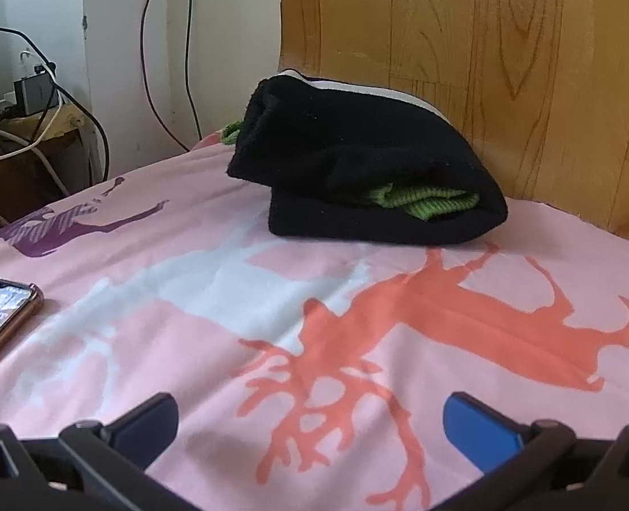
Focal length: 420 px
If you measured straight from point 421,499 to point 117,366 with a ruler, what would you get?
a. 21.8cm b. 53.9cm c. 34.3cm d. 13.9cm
d
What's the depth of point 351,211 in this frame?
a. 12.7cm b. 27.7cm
b
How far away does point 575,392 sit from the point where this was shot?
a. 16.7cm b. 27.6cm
a
